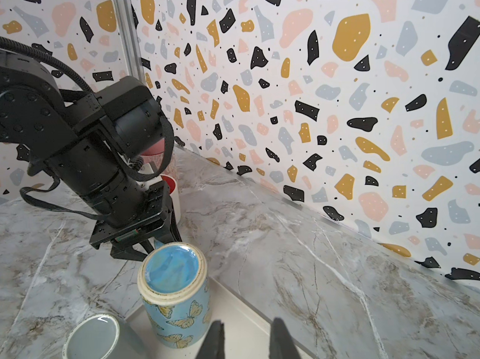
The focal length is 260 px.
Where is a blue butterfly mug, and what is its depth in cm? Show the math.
Position in the image: (173, 271)
Endpoints: (169, 243), (179, 348)
Size in the image = sqrt((179 - 169)^2 + (348 - 243)^2) = 105 px
Physical size: about 13.4 cm
Depth = focal length * physical size / size in the image = 260 * 13.4 / 105 = 33.2 cm
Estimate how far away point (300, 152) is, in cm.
56.5
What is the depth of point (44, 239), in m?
0.490
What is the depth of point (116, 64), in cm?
71.2
